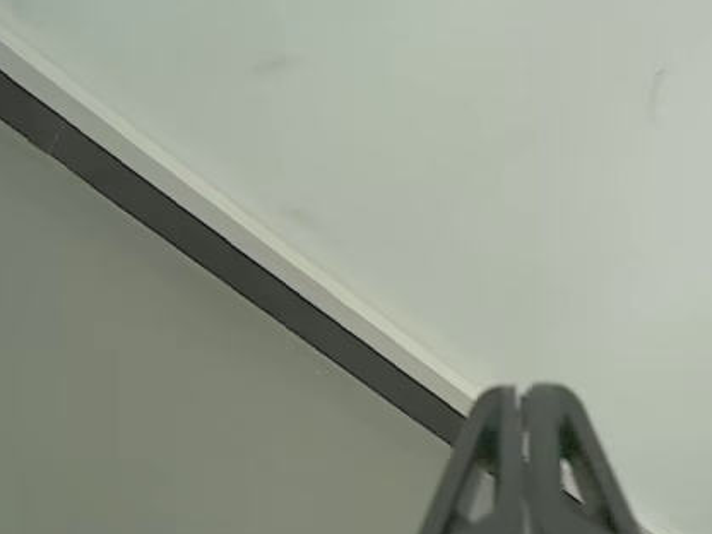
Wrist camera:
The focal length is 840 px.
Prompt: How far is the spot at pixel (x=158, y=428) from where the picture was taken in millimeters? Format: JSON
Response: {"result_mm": 628}

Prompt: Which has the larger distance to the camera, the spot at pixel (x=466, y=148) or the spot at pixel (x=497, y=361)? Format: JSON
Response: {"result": "spot at pixel (x=497, y=361)"}

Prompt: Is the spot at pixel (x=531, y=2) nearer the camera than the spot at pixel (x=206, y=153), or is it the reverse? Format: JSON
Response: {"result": "spot at pixel (x=531, y=2)"}

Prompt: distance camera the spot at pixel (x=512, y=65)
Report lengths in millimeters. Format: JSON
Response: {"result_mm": 577}

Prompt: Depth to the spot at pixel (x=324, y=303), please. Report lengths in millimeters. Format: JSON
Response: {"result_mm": 725}

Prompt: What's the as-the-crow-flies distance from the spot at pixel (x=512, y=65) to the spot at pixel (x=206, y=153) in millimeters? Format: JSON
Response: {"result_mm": 255}

